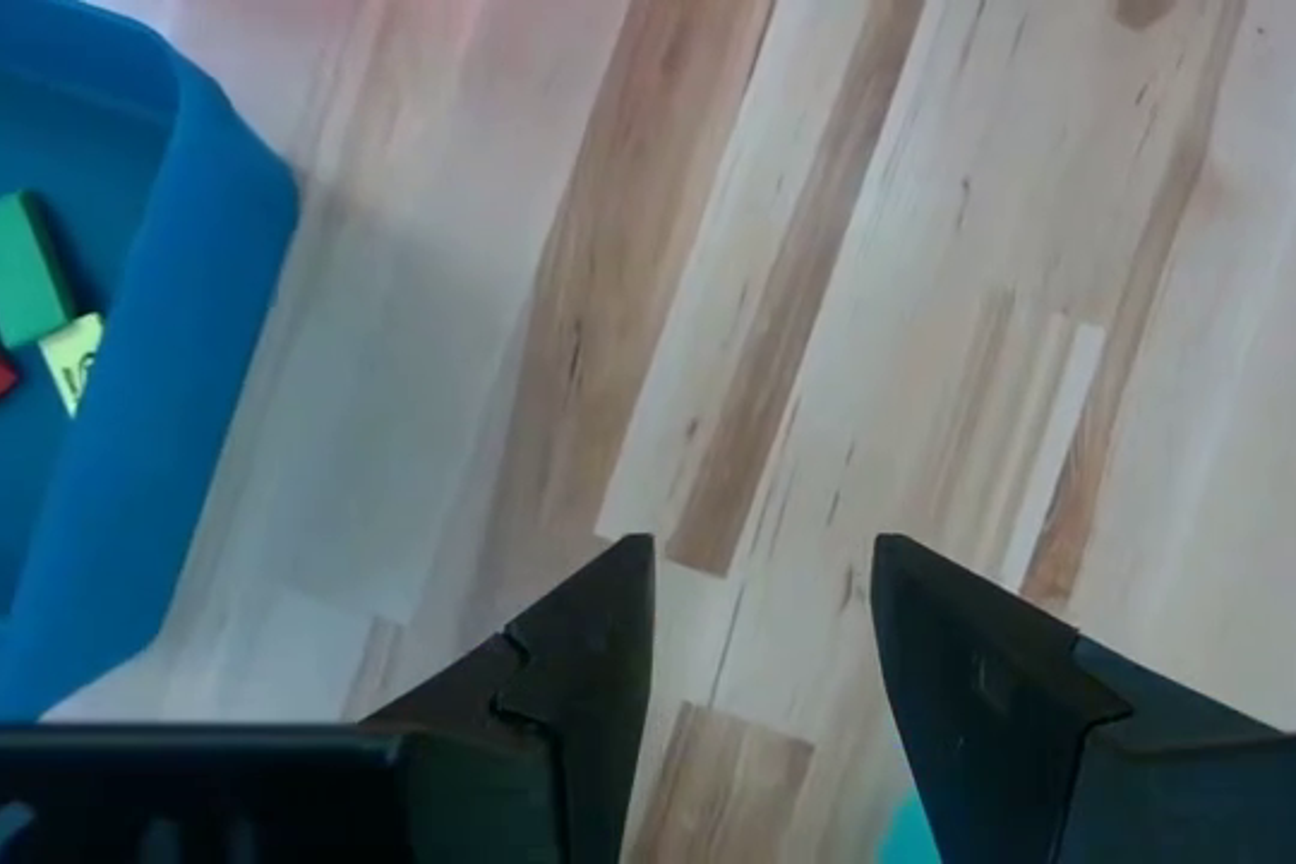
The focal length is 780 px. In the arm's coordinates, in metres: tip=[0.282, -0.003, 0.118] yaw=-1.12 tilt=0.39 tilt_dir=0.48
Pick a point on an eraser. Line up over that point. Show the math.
Eraser: pixel (6, 231)
Spot straight below the gripper: (746, 516)
Error right in the image ≈ -0.225 m
Error up in the image ≈ 0.089 m
Image right, in the arm's axes = (cos(yaw), sin(yaw)) = (cos(-1.12), sin(-1.12)) = (0.436, -0.900)
Image up, in the arm's axes = (-sin(yaw), cos(yaw)) = (0.900, 0.436)
Move = error right × image right + error up × image up = -0.225 × (0.436, -0.900) + 0.089 × (0.900, 0.436) = (-0.018, 0.241) m
Target = tip + move = (0.282, -0.003) + (-0.018, 0.241) = (0.264, 0.238) m
Distance to move = √((-0.018)² + 0.241²) = 0.242 m
Lined up before the move (within 0.02 m)? 0.242 ≥ 0.02, so no
